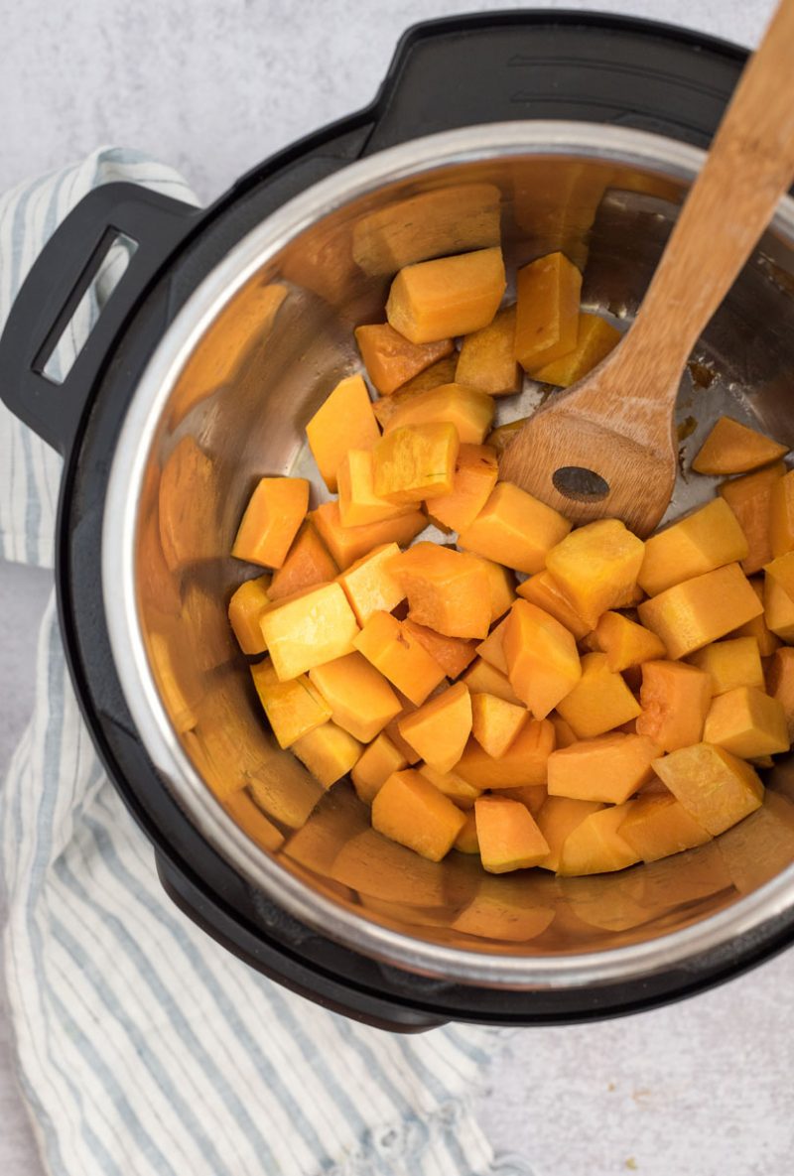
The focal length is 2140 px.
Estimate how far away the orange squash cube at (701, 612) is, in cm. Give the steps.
Edges: (652, 631), (749, 581)
Actual span: about 3.0 cm
Span in pixels = sqrt((749 - 652)^2 + (631 - 581)^2) = 109 px
Distance = focal length * actual span / span in pixels = 2140 * 3.0 / 109 = 58.9 cm
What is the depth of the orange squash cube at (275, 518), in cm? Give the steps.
Edges: (291, 477), (256, 565)
Actual span: about 2.7 cm
Span in pixels = sqrt((291 - 256)^2 + (565 - 477)^2) = 95 px
Distance = focal length * actual span / span in pixels = 2140 * 2.7 / 95 = 60.8 cm
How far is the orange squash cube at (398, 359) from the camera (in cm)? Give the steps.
Edges: (357, 346), (453, 346)
Actual span: about 2.7 cm
Span in pixels = 453 - 357 = 96 px
Distance = focal length * actual span / span in pixels = 2140 * 2.7 / 96 = 60.2 cm
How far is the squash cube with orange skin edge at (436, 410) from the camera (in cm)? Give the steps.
Edges: (394, 405), (494, 417)
Actual span: about 2.8 cm
Span in pixels = sqrt((494 - 394)^2 + (417 - 405)^2) = 101 px
Distance = focal length * actual span / span in pixels = 2140 * 2.8 / 101 = 59.3 cm
